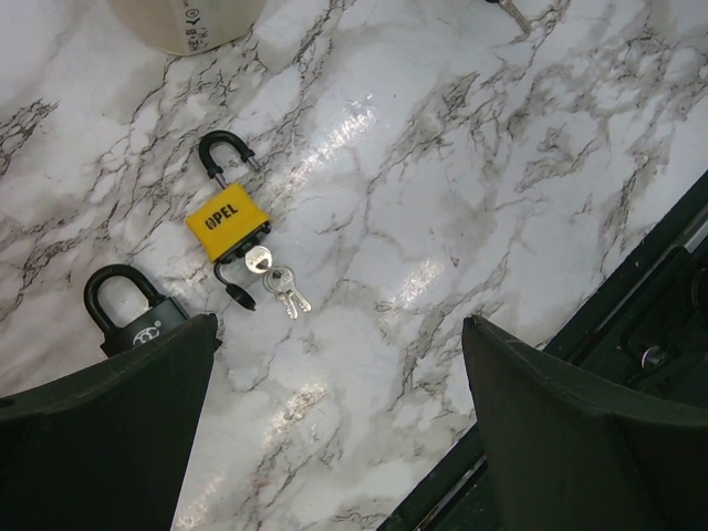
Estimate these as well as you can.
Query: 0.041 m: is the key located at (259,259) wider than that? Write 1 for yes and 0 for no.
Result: 0
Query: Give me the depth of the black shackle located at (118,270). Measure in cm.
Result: 28.1 cm
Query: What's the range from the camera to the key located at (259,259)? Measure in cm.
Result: 29.5 cm
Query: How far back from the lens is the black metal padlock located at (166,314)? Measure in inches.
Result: 10.9 in
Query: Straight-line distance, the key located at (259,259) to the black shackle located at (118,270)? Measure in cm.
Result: 9.1 cm
